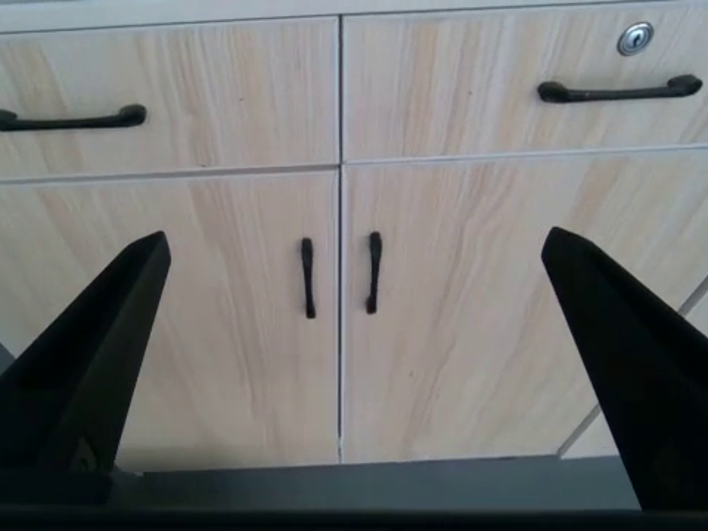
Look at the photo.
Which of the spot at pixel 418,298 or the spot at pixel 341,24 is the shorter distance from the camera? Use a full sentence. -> Comparing the spot at pixel 418,298 with the spot at pixel 341,24, the nearer to the camera is the spot at pixel 341,24.
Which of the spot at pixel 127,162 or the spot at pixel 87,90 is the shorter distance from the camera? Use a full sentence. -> Comparing the spot at pixel 127,162 with the spot at pixel 87,90, the nearer to the camera is the spot at pixel 87,90.
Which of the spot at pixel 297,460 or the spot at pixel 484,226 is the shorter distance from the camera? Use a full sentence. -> Comparing the spot at pixel 297,460 with the spot at pixel 484,226, the nearer to the camera is the spot at pixel 484,226.
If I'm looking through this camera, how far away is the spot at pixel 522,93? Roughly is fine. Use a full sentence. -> The camera depth at the spot at pixel 522,93 is 38 cm.
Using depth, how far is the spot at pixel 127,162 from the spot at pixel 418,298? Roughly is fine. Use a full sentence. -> Taking depth into account, the spot at pixel 127,162 and the spot at pixel 418,298 are 35 cm apart.
